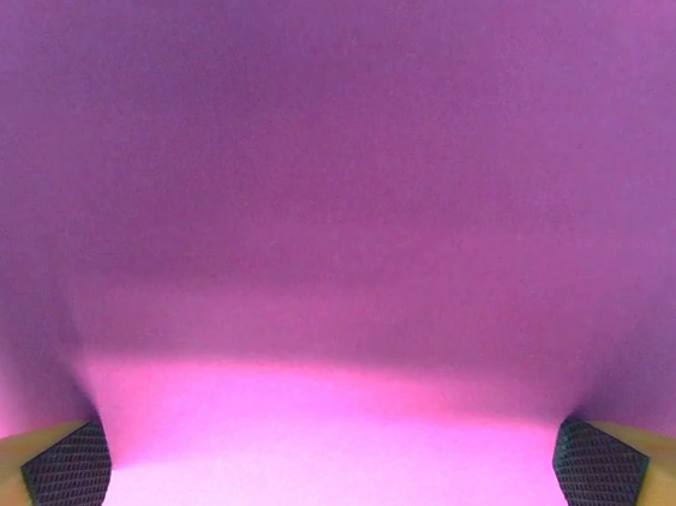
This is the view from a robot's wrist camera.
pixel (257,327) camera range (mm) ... 81
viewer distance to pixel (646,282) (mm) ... 78
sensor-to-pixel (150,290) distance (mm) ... 78
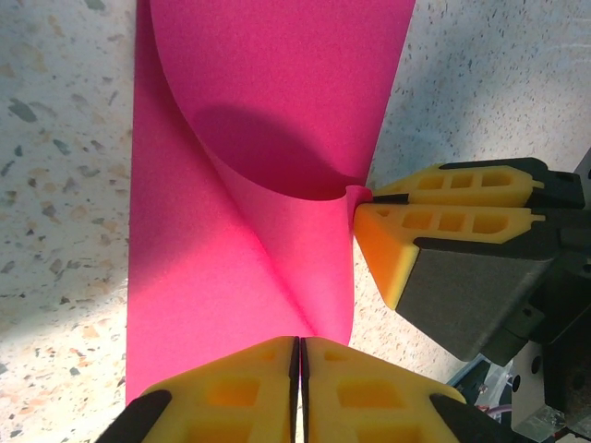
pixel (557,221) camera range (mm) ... 107
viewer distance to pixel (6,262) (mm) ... 78
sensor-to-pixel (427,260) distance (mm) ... 116
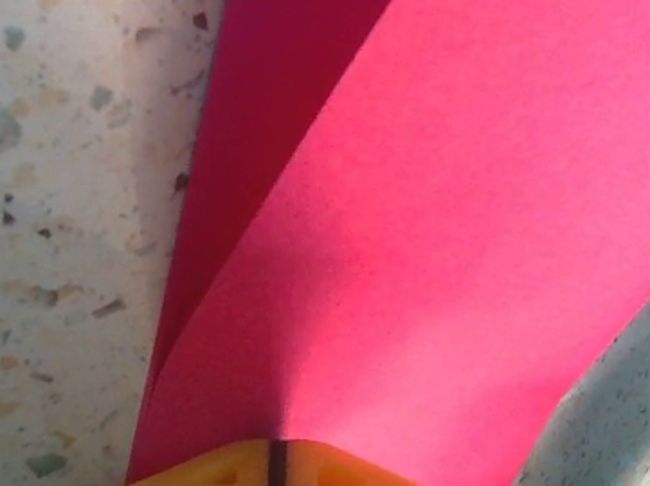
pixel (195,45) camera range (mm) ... 64
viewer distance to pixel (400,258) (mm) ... 87
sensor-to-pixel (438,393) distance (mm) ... 111
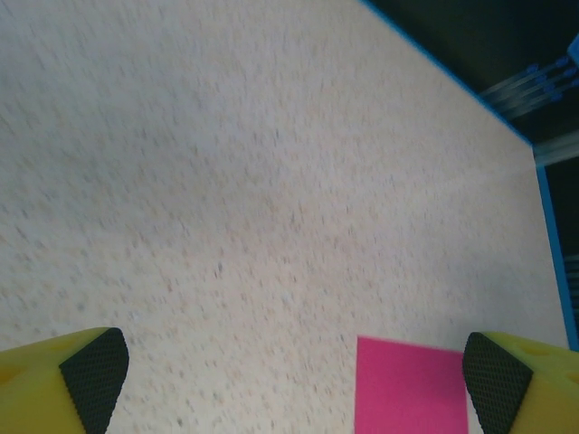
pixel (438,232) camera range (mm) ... 466
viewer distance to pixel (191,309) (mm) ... 249
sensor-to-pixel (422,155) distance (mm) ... 489
